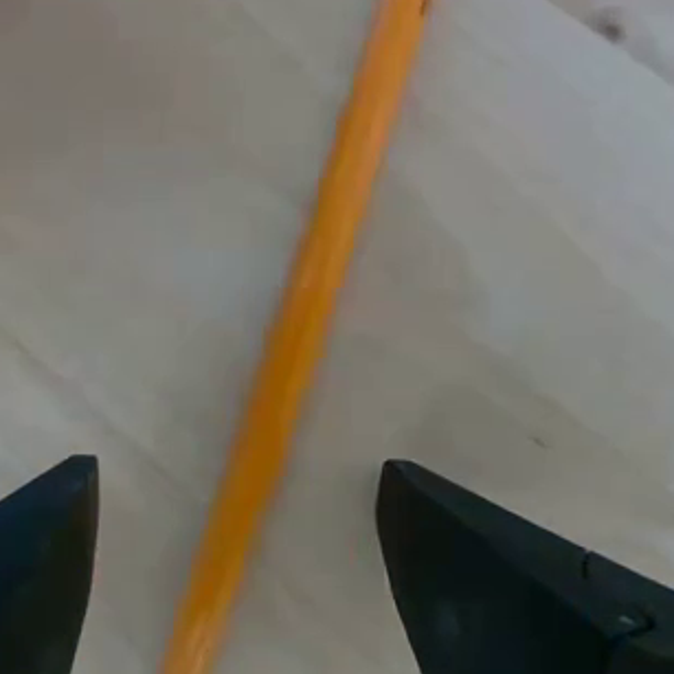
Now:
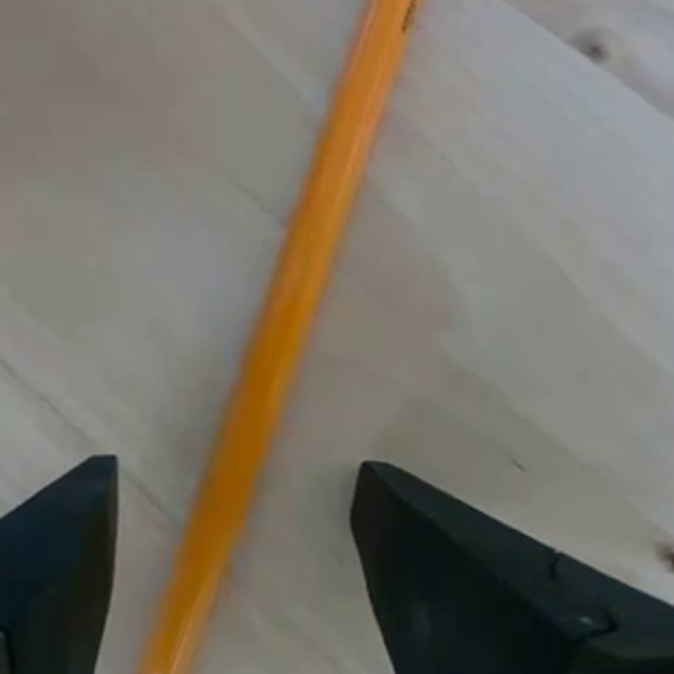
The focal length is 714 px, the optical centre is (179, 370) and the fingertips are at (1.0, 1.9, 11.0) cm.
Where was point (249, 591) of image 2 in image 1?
[275, 573]
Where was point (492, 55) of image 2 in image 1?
[509, 37]
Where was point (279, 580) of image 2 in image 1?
[306, 563]
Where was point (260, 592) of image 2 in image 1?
[287, 574]
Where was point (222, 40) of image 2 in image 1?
[239, 32]
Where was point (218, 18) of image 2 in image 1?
[235, 11]
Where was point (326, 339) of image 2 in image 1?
[349, 322]
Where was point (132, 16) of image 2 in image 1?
[149, 12]
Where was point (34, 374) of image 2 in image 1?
[56, 363]
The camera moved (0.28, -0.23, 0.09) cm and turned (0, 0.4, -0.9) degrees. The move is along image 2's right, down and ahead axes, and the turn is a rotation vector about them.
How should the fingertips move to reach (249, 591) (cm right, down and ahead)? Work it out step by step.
In image 1: (275, 573)
Lens distortion: small
Corrected for the turn = (275, 573) rotated by (0, -0.4, 0.9) degrees = (267, 574)
Disparity in x = 267 - 249 = 18 px
Pixels from centre = 267 - 179 = 88 px
Depth = (focal length * move right - pixels from centre * move ahead) / disparity = (714 * 0.28 - 88 * 0.09) / 18 = (199.92 - 7.92) / 18 = 192 / 18 = 10.7 cm
Right of the camera = (x - centre x) * depth / focal length = (249 - 179) * 10.7 / 714 = 1.0 cm
Down from the camera = (y - centre y) * depth / focal length = (591 - 370) * 10.7 / 714 = 3.3 cm
From the fingertips = (right, down, depth) - fingertips = (1.0, 3.3, 10.7) - (1.0, 1.9, 11.0) = (0.0, 1.4, -0.3) cm
If I closed now, would that point be between the fingertips? maybe
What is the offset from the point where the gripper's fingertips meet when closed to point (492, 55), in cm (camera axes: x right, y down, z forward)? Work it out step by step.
In image 1: (509, 37)
Lens distortion: small
Corrected for the turn = (509, 37) rotated by (0, -0.4, 0.9) degrees = (508, 43)
Disparity in x = 508 - 492 = 16 px
Pixels from centre = 508 - 179 = 329 px
Depth = (focal length * move right - pixels from centre * move ahead) / disparity = (714 * 0.28 - 329 * 0.09) / 16 = (199.92 - 29.61) / 16 = 170.31 / 16 = 10.6 cm
Right of the camera = (x - centre x) * depth / focal length = (492 - 179) * 10.6 / 714 = 4.6 cm
Down from the camera = (y - centre y) * depth / focal length = (55 - 370) * 10.6 / 714 = -4.7 cm
From the fingertips = (right, down, depth) - fingertips = (4.6, -4.7, 10.6) - (1.0, 1.9, 11.0) = (3.6, -6.6, -0.4) cm
If I closed now, would that point be between the fingertips? no
